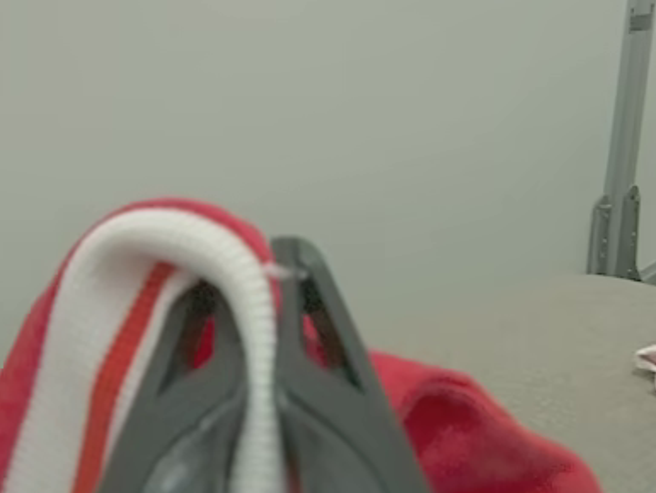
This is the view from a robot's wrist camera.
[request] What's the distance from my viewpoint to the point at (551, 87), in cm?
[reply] 110.2
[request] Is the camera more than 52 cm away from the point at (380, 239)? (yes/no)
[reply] Yes
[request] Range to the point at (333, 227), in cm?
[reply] 89.4
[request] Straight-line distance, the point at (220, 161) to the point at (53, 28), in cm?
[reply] 20.4
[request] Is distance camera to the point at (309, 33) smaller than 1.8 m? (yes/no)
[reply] Yes
